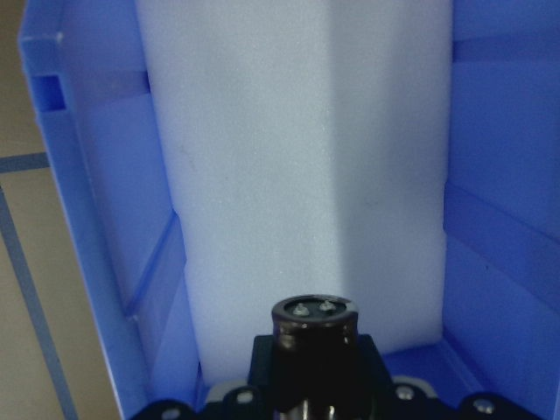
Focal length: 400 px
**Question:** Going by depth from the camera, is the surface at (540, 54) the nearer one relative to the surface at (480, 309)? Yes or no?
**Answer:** Yes.

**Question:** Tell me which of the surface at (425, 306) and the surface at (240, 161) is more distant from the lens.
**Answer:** The surface at (425, 306).

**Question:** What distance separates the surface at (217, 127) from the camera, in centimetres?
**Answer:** 24.2 centimeters.

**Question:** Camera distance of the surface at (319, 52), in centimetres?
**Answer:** 23.8 centimeters.

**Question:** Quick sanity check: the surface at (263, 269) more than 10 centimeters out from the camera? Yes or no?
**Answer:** Yes.

